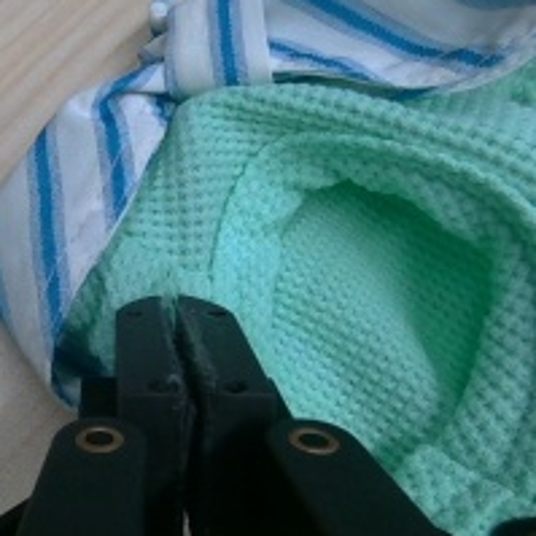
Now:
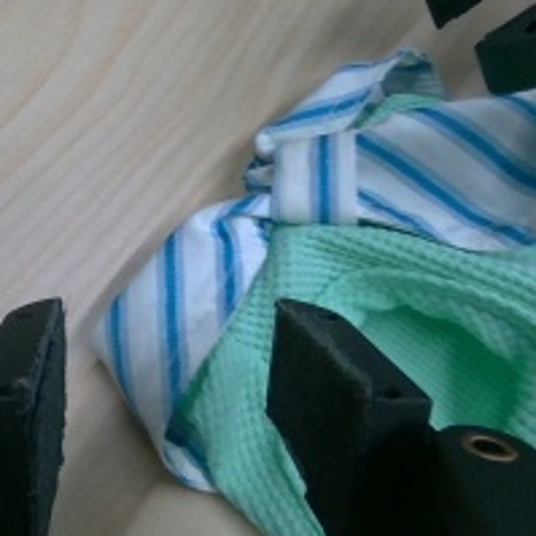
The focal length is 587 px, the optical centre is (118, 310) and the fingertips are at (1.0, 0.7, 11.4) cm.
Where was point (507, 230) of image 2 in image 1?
[460, 54]
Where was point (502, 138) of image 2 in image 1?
out of view
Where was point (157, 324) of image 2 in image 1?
[30, 237]
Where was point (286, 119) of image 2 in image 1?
out of view
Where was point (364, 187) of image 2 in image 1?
[277, 36]
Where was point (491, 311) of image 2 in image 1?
[443, 178]
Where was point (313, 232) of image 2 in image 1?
[219, 98]
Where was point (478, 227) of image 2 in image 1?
[422, 59]
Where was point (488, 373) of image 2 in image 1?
[454, 259]
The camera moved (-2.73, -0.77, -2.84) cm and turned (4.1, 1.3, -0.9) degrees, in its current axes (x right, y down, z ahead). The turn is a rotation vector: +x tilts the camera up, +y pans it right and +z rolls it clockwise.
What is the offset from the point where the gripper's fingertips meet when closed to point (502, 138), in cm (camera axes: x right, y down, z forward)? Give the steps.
In image 1: out of view, so can't triangulate
Depth ≈ 13.0 cm
Right of the camera = (x - centre x) · depth / focal length = (502 - 118) · 13.0 / 587 = 8.5 cm
Down from the camera = (y - centre y) · depth / focal length = (138 - 310) · 13.0 / 587 = -3.8 cm
Offset = (right, down, depth) - fingertips = (8.5, -3.8, 13.0) - (1.0, 0.7, 11.4) = (7.5, -4.5, 1.6) cm
If I closed now, would that point be between the fingertips? no
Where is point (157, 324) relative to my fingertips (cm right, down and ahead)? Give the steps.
In image 1: (30, 237)
Lens distortion: small
Without the rotation = (30, 237) rotated by (-4.1, -1.3, 0.9) degrees = (18, 278)
Shift in x = 18 - 157 = -139 px
Pixels from centre = 18 - 118 = -100 px
Depth = (focal length · move right - pixels from centre · move ahead) / shift = (587 · (-2.73) - (-100) · (-2.84)) / (-139) = (-1602.51 - 284) / (-139) = -1886.51 / (-139) = 13.6 cm
Right of the camera = (x - centre x) · depth / focal length = (157 - 118) · 13.6 / 587 = 0.9 cm
Down from the camera = (y - centre y) · depth / focal length = (324 - 310) · 13.6 / 587 = 0.3 cm
Offset = (right, down, depth) - fingertips = (0.9, 0.3, 13.6) - (1.0, 0.7, 11.4) = (-0.1, -0.4, 2.2) cm
If I closed now, would that point be between the fingertips? no
